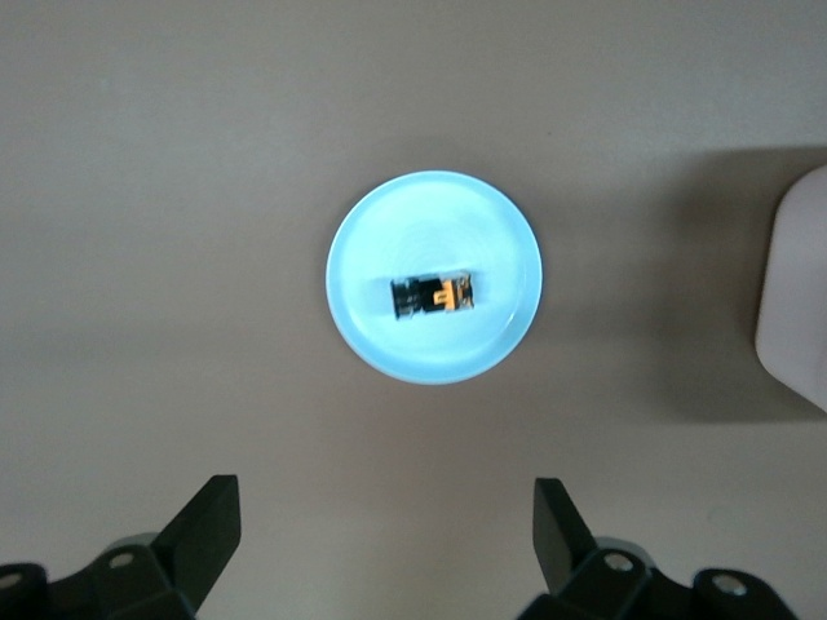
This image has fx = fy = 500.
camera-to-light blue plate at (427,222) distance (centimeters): 43
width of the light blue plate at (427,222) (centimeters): 19
